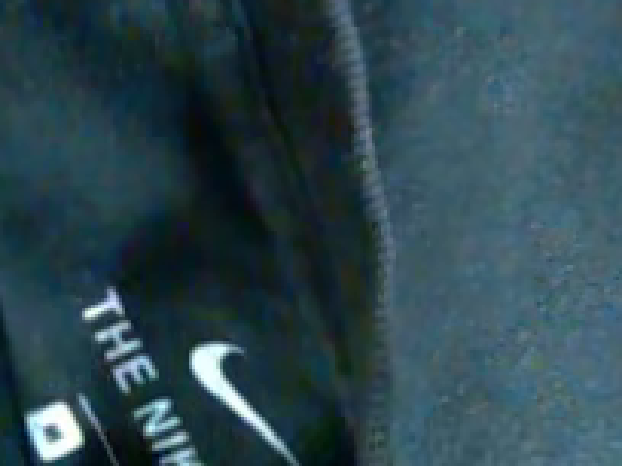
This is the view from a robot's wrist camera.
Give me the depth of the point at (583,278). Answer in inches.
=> 5.2in.
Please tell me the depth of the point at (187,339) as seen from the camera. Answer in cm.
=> 11.9cm.
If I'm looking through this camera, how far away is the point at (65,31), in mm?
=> 116mm.
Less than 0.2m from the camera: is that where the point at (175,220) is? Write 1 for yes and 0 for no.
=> 1
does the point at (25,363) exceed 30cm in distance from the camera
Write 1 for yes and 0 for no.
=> 0
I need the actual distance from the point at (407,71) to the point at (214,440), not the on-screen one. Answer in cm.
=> 5.1cm.
